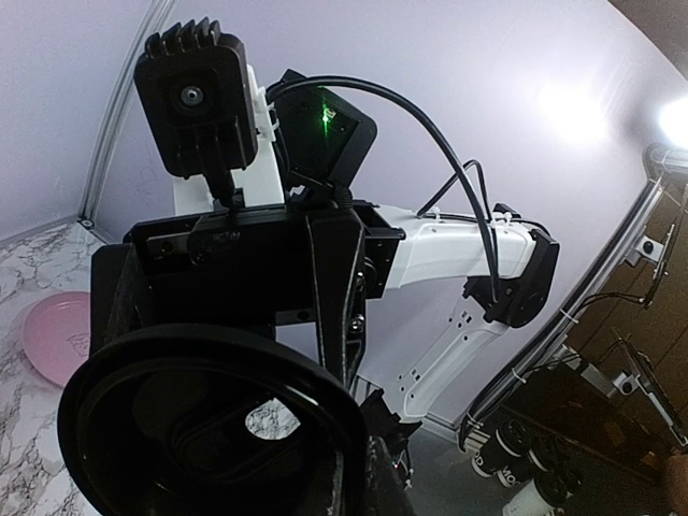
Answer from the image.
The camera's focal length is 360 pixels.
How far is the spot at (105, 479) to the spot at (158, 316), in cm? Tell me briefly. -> Between the spot at (105, 479) and the spot at (158, 316), the distance is 7.8 centimetres.
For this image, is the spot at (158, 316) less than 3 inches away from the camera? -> no
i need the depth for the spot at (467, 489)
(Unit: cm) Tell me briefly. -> The estimated depth of the spot at (467, 489) from the camera is 59.6 centimetres.
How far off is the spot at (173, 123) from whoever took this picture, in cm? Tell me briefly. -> In this image, the depth of the spot at (173, 123) is roughly 11.0 centimetres.
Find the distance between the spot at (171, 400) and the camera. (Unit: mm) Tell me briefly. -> The camera is separated from the spot at (171, 400) by 93 millimetres.
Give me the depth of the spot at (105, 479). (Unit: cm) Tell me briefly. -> Relative to the camera, the spot at (105, 479) sits at a depth of 7.9 centimetres.
